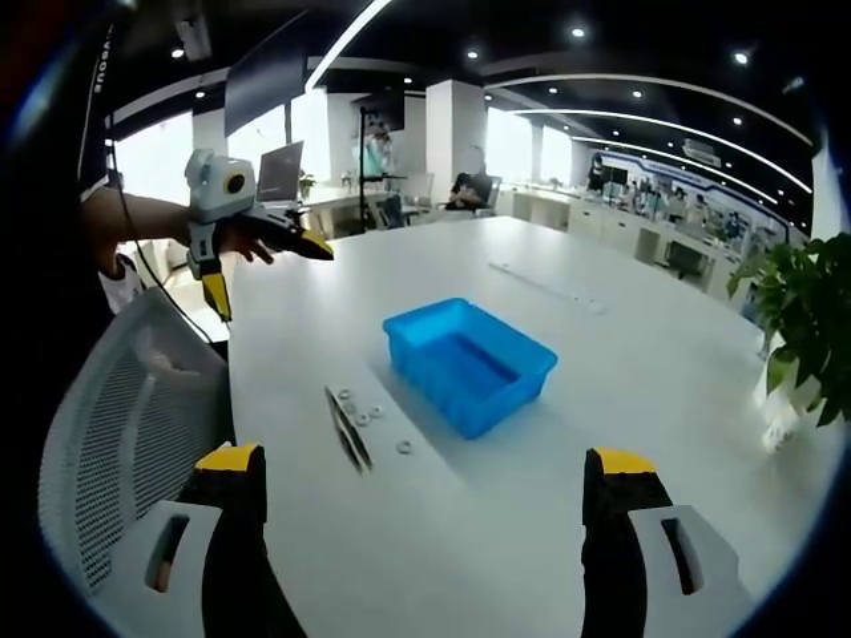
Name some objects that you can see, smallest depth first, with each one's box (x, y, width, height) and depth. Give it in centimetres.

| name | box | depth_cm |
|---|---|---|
| metal tweezers | [324, 388, 50, 85] | 24.4 |
| blue plastic tray | [383, 299, 174, 140] | 32.8 |
| laptop | [257, 141, 46, 61] | 80.7 |
| black monitor | [352, 90, 54, 42] | 150.3 |
| green potted plant | [299, 170, 17, 29] | 266.4 |
| gray mesh chair | [400, 173, 33, 52] | 340.0 |
| black monitor | [605, 166, 23, 19] | 350.4 |

